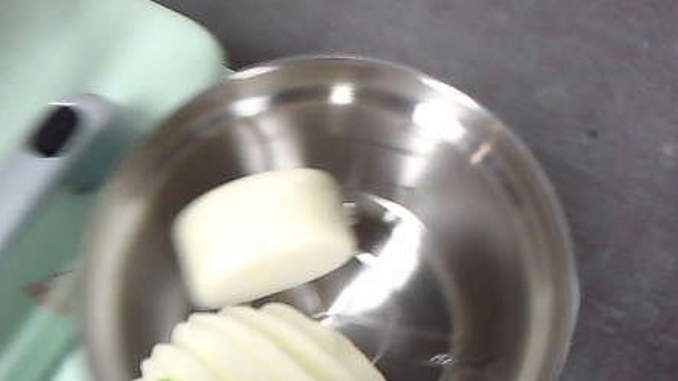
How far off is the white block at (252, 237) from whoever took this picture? approx. 24 centimetres
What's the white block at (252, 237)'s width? approx. 4 centimetres
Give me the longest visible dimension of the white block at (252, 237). approx. 6 centimetres
